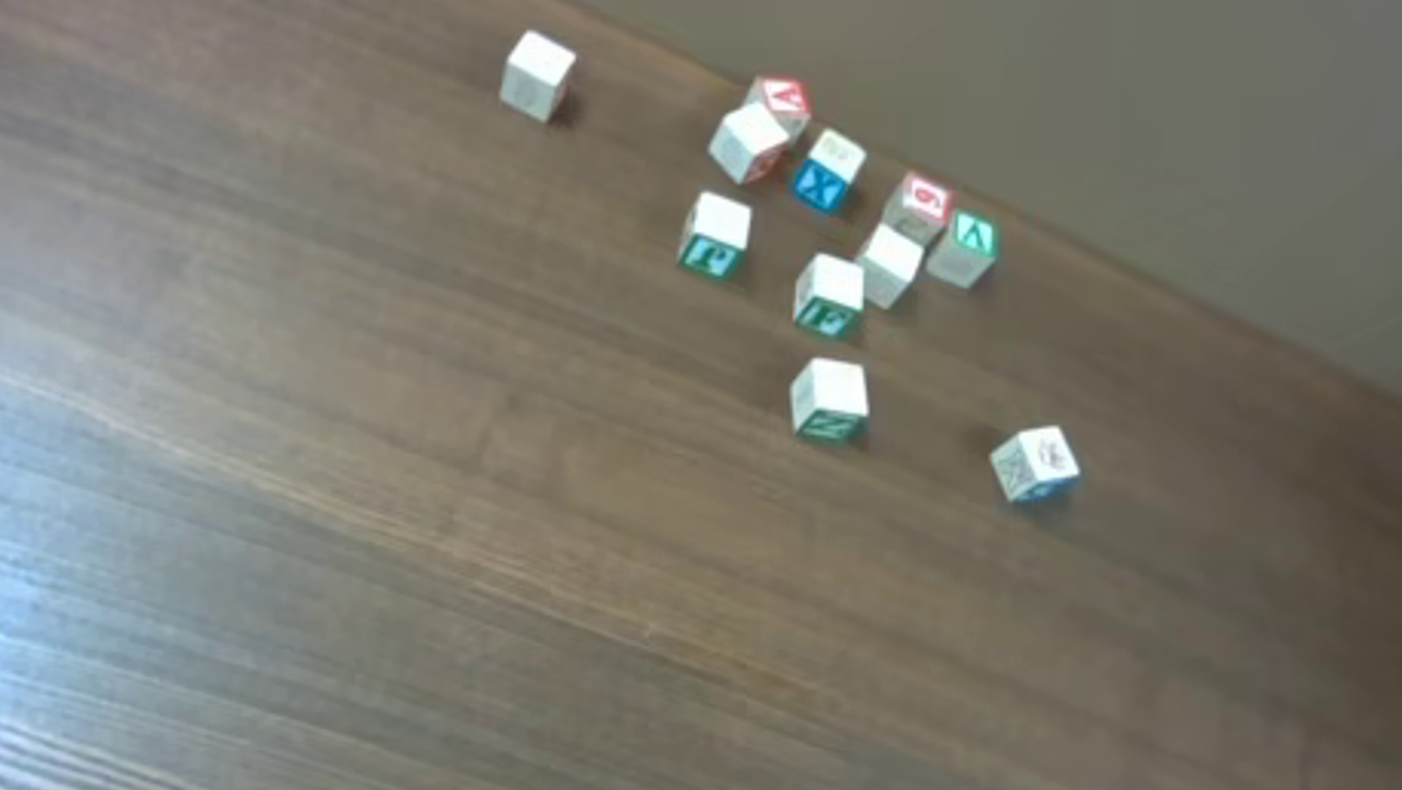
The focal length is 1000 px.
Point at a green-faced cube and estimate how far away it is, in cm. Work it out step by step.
Position in the image: (828, 298)
Edges: (828, 255), (828, 335)
Size in the image = 335 - 255 = 80 px
Real size ≈ 4.4 cm
Depth = focal length · real size / size in the image = 1000 · 4.4 / 80 = 55.0 cm
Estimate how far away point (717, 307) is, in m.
0.56
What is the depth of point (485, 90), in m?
0.57
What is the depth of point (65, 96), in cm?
48.7
